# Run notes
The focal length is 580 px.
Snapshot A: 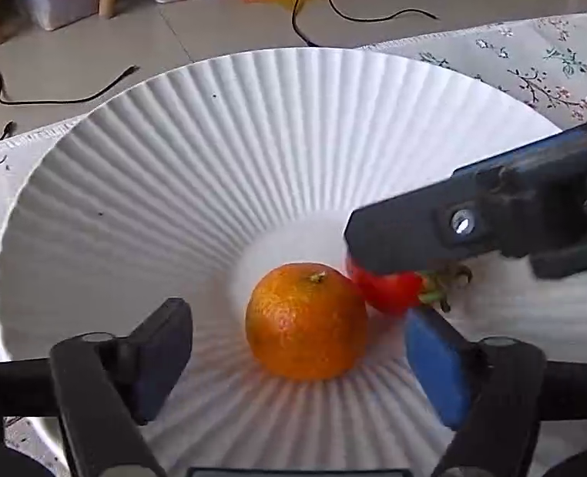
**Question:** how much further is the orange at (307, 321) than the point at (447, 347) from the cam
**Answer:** 5.3 centimeters

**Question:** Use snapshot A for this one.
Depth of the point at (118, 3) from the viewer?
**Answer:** 103.6 centimeters

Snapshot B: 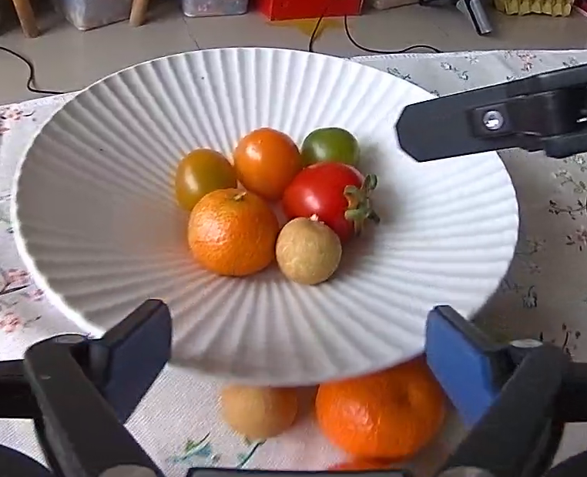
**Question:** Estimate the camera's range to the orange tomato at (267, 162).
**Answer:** 24.3 centimeters

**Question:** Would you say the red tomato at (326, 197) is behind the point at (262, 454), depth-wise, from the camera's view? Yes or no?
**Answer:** Yes

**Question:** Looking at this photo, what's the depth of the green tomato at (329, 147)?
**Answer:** 25.5 centimeters

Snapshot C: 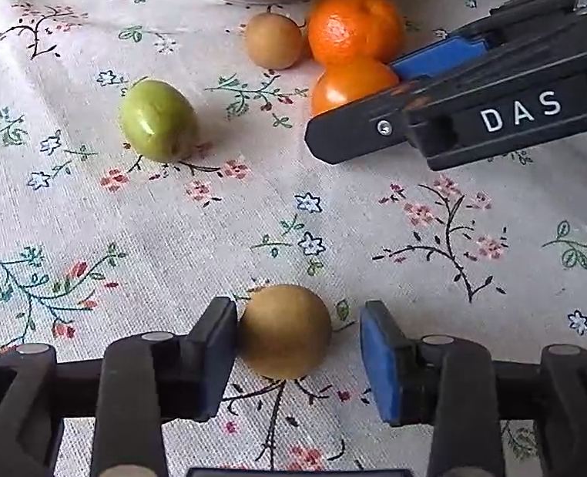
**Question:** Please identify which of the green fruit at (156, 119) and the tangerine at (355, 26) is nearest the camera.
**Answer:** The green fruit

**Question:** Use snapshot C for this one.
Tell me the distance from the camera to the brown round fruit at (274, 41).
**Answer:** 23.3 centimeters

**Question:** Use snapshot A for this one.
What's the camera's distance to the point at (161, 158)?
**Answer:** 21.1 centimeters

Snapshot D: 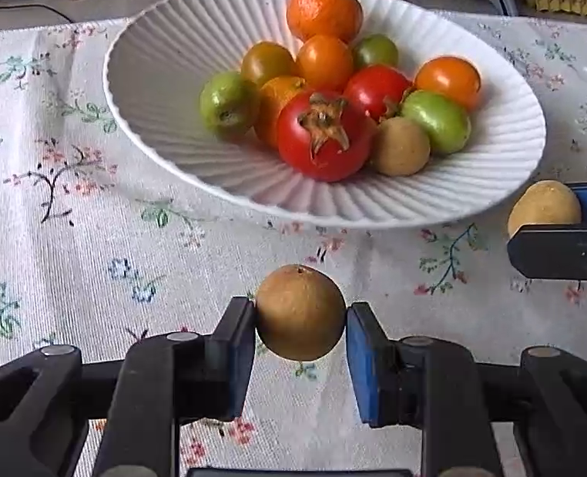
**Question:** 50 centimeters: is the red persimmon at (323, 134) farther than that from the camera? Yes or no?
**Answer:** No

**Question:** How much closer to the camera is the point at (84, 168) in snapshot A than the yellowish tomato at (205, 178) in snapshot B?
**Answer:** 4.7 centimeters

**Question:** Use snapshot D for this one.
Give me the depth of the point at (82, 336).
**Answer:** 19.0 centimeters

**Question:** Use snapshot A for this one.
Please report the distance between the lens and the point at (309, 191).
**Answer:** 22.5 centimeters

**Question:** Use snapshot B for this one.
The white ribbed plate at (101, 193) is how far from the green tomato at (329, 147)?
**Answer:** 10.3 centimeters

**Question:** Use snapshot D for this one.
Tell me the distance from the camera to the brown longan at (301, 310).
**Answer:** 14.4 centimeters

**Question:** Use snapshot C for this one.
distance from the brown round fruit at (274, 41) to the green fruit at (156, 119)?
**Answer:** 7.2 centimeters

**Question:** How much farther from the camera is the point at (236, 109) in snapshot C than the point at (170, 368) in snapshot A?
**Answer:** 11.5 centimeters

